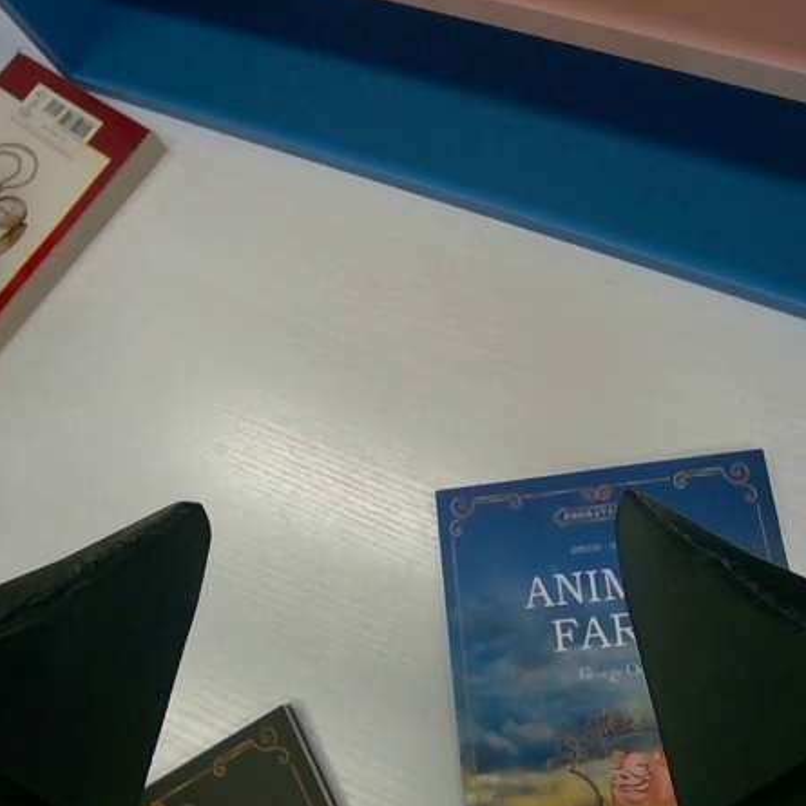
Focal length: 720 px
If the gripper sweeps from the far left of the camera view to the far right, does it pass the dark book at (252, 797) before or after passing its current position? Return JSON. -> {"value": "before"}
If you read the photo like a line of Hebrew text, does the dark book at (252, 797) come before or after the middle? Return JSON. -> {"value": "after"}
